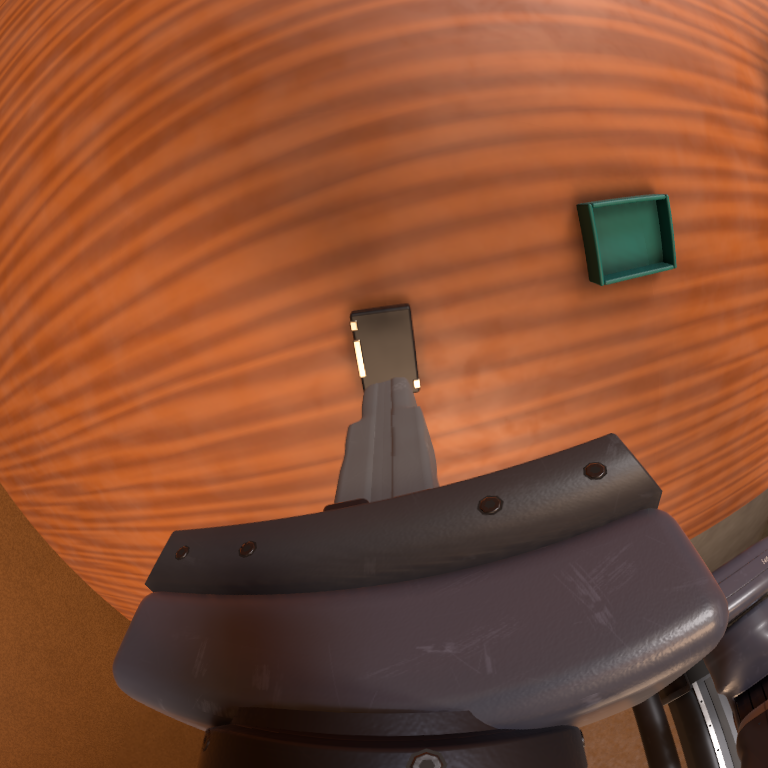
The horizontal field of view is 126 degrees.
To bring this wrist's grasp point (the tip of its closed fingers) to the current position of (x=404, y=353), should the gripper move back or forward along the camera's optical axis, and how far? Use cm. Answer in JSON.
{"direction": "forward", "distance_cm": 4.7}

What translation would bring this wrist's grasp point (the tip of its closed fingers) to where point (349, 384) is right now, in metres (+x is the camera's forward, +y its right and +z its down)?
(0.068, -0.026, -0.007)

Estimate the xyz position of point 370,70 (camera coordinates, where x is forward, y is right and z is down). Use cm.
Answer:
(13.8, -0.7, -17.3)

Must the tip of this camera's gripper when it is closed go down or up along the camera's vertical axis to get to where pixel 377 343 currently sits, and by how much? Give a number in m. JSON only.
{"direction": "up", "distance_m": 0.030}

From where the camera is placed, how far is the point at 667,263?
171mm

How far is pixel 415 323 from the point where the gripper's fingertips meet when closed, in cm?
6.7

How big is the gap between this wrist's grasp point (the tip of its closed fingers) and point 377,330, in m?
0.056

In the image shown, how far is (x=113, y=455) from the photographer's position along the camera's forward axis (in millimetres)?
261

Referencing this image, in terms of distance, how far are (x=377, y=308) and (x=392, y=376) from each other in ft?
0.137

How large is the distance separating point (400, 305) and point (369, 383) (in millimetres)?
51

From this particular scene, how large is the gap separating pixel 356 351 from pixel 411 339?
0.033 meters

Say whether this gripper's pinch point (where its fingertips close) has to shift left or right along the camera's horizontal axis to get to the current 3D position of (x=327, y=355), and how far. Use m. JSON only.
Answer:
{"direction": "left", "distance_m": 0.039}

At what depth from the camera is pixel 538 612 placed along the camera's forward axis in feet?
0.119

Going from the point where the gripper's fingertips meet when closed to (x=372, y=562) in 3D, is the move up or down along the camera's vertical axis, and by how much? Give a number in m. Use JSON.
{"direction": "down", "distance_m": 0.024}

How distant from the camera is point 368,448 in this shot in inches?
4.27

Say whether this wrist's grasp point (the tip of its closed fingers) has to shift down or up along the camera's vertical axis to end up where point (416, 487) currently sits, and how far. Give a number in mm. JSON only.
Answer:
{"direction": "down", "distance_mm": 19}

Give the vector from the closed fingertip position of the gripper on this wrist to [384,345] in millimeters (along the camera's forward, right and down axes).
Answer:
(45, -3, -29)

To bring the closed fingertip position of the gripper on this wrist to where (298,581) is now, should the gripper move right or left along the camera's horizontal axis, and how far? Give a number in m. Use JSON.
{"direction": "left", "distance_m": 0.019}

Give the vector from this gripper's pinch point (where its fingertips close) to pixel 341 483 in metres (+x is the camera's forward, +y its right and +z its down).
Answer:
(-0.059, -0.016, 0.022)

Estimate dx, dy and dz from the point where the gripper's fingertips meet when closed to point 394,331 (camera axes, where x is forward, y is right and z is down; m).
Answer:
(0.041, 0.003, -0.037)
